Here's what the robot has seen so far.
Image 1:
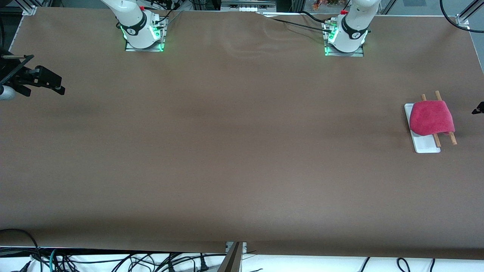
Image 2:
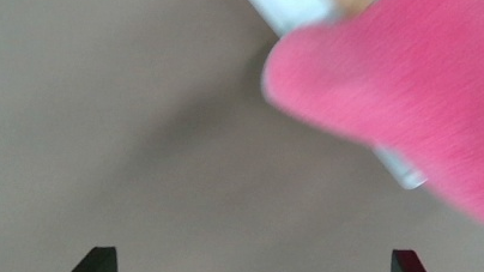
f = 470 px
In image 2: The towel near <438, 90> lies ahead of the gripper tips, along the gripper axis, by 4.0 centimeters.
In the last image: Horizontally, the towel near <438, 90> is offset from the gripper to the right.
